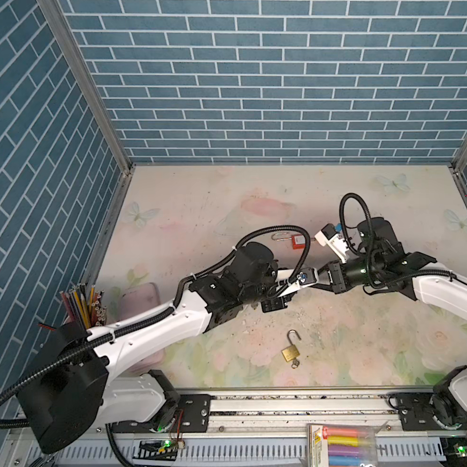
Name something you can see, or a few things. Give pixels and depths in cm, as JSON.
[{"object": "large brass padlock", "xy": [290, 353], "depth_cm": 83.9}]
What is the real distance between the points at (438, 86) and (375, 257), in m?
0.64
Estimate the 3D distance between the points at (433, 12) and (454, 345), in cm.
82.7
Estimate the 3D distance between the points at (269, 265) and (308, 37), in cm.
61.9
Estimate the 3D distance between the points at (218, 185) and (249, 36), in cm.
48.6
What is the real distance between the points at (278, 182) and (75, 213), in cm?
61.7
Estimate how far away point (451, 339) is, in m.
0.85
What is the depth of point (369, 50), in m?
0.95
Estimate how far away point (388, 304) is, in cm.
91.1
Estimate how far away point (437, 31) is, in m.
0.91
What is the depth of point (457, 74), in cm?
101.3
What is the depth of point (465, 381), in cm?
61.2
